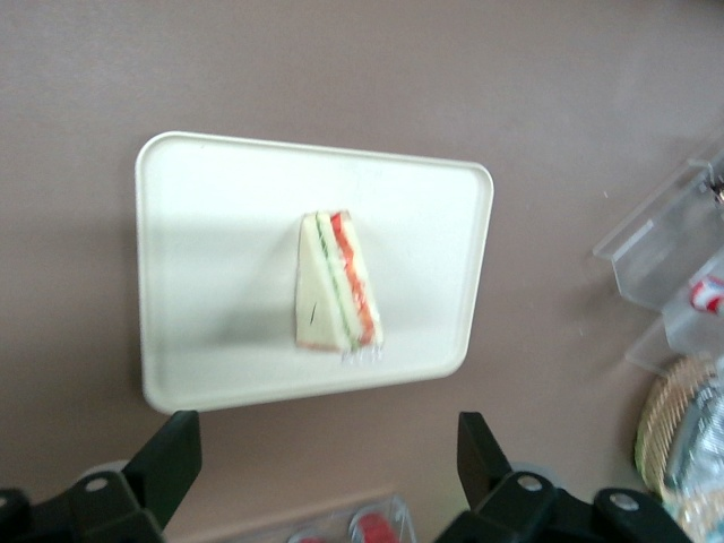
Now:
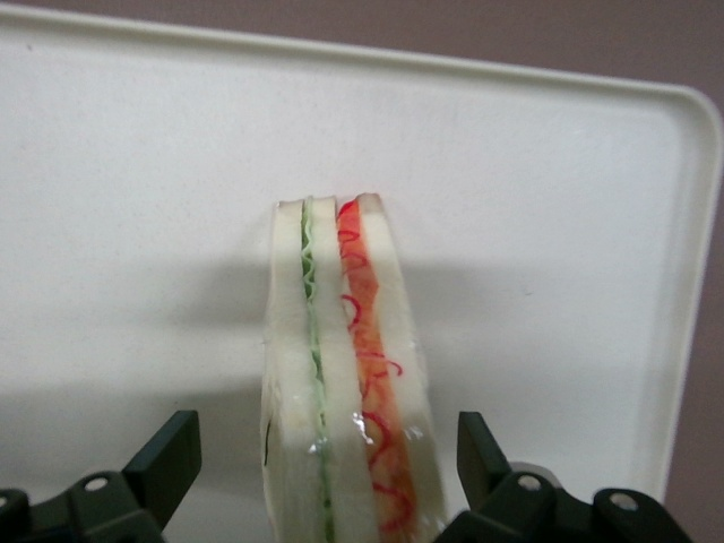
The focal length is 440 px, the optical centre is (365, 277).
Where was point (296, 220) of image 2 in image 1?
[313, 222]
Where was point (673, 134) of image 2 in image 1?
[474, 183]
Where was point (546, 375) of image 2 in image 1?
[417, 293]
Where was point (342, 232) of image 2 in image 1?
[334, 228]
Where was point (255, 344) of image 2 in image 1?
[289, 278]
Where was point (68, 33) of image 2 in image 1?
[220, 140]
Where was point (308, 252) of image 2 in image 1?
[322, 237]
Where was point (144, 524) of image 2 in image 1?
on the gripper
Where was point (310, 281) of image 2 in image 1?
[325, 249]
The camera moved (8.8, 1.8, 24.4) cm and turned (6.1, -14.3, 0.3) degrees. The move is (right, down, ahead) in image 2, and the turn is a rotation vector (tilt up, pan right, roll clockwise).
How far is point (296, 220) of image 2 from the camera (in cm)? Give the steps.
Match in image 1: (313, 222)
Lens distortion: small
Corrected for the turn = (313, 222) rotated by (-6.1, 14.3, -0.3) degrees = (423, 269)
Shift in x = 423 - 296 = 127 px
Pixels from centre = 423 - 365 = 58 px
Depth = (focal length · move right - pixels from centre · move ahead) / shift = (440 · 8.8 - 58 · 24.4) / 127 = (3872 - 1415.2) / 127 = 2456.8 / 127 = 19.3 cm
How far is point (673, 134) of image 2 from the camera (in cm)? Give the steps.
Match in image 1: (474, 183)
Lens distortion: small
Corrected for the turn = (474, 183) rotated by (-6.1, 14.3, -0.3) degrees = (597, 224)
Shift in y = 224 - 134 = 90 px
Pixels from centre = 224 - 277 = -53 px
Depth = (focal length · move down - pixels from centre · move ahead) / shift = (440 · 1.8 - (-53) · 24.4) / 90 = (792 - (-1293.2)) / 90 = 2085.2 / 90 = 23.2 cm
